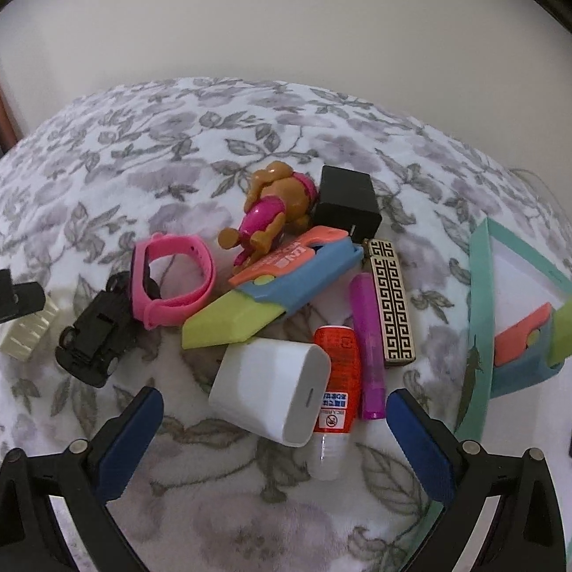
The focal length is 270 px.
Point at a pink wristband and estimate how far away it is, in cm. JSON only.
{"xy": [156, 312], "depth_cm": 12.3}
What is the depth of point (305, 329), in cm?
15.1
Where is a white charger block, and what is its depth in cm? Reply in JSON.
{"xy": [269, 388], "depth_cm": 10.4}
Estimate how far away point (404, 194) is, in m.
0.203
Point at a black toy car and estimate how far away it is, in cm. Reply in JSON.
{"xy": [90, 348], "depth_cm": 11.1}
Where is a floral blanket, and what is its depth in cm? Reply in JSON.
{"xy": [130, 163], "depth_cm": 22.1}
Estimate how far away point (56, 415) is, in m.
0.121
